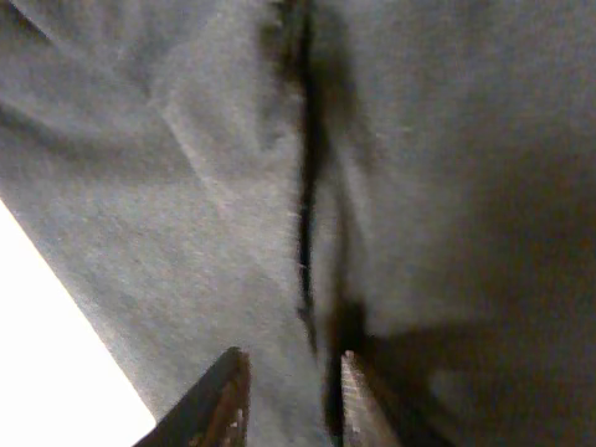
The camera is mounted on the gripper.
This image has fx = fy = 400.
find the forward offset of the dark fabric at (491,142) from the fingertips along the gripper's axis About 1.2cm.
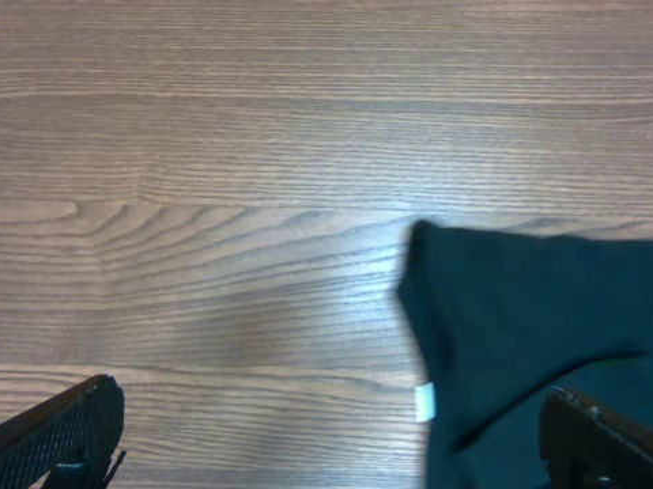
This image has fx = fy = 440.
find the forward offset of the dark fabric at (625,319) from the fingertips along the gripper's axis About 20.1cm.
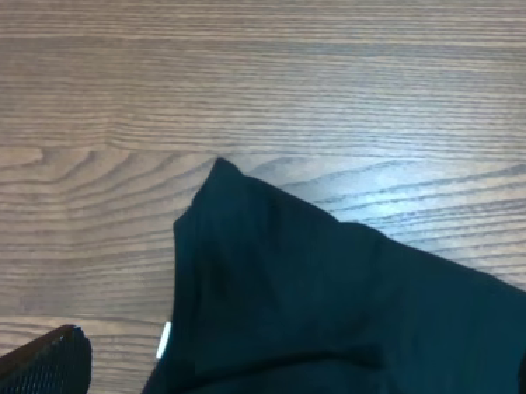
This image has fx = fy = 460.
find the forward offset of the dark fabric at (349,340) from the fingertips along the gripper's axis About 17.4cm.
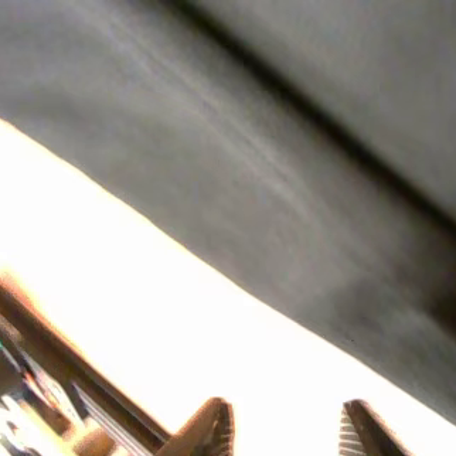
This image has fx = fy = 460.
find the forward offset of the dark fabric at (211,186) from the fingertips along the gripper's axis About 6.4cm.
